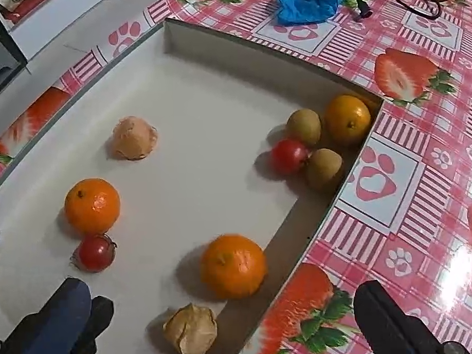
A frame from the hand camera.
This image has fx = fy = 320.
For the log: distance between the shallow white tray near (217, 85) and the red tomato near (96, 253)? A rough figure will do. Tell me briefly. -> 164 millimetres
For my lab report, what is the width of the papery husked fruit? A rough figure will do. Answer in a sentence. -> That'd be about 34 millimetres.
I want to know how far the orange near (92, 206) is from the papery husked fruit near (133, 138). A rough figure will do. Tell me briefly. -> Close to 58 millimetres.
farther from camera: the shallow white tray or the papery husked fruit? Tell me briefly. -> the shallow white tray
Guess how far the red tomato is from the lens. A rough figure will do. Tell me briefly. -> About 177 millimetres.
